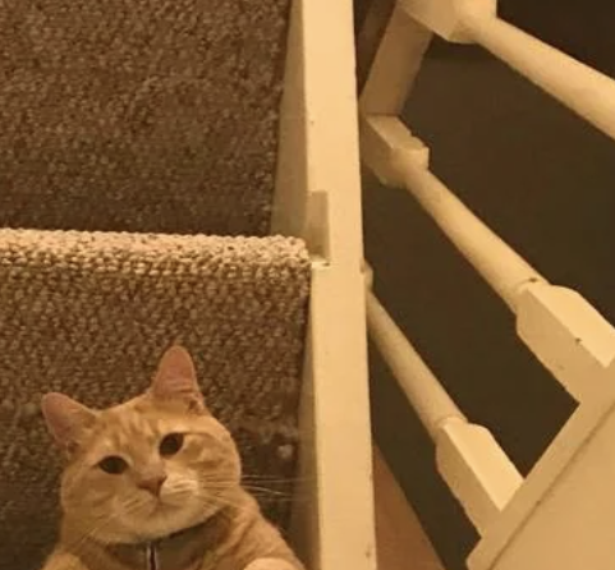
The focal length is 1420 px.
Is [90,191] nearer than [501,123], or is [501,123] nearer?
[90,191]

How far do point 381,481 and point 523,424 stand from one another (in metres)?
0.99

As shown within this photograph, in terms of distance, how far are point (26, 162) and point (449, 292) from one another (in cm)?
109

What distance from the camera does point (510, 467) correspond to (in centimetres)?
108

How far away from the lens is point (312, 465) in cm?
105

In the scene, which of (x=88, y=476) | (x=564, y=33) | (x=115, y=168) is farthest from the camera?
(x=564, y=33)

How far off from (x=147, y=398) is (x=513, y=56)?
0.43 meters

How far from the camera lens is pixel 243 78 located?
1.21 metres

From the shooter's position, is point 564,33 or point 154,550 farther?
point 564,33

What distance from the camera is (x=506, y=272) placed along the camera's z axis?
1128 mm

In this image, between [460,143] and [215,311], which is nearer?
[215,311]

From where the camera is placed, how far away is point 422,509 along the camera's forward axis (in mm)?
2221

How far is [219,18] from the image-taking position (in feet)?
3.91

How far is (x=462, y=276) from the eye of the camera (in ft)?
7.11

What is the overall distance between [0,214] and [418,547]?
0.45 metres

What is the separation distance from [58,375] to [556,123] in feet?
3.86

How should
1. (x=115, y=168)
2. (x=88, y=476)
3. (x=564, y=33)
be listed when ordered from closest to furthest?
1. (x=88, y=476)
2. (x=115, y=168)
3. (x=564, y=33)

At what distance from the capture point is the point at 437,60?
2.03 metres

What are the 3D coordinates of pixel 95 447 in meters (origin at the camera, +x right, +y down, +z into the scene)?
(-0.15, 0.12, 1.00)

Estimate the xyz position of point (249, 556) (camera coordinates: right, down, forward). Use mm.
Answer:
(-41, 194, 1010)

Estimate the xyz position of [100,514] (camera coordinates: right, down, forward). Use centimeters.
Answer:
(-15, 16, 100)

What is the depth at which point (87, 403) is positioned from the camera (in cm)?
111

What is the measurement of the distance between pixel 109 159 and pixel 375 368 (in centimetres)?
94
